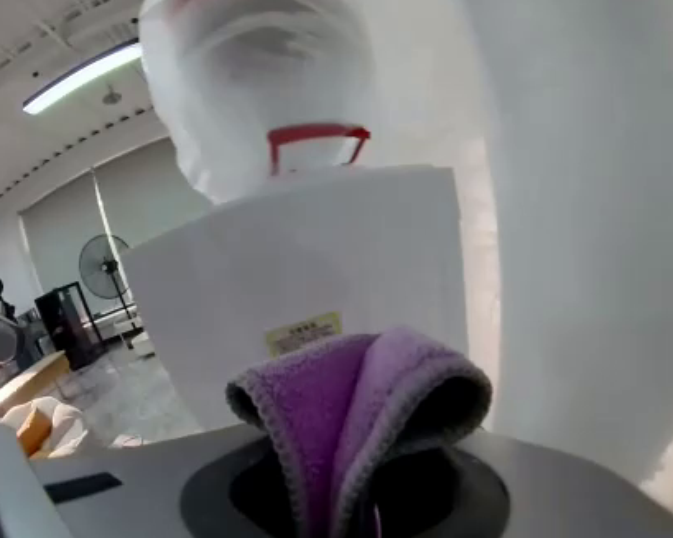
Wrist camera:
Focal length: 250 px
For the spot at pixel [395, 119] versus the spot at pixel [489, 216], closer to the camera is the spot at pixel [489, 216].
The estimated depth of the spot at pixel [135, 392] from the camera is 155.7 centimetres.
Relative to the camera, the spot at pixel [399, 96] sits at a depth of 60.9 centimetres.
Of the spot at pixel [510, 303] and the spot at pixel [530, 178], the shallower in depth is the spot at pixel [530, 178].
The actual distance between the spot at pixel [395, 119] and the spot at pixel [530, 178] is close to 45.8 centimetres.
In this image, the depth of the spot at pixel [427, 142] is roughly 56.9 centimetres.
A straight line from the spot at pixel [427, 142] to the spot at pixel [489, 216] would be 25.8 centimetres long.
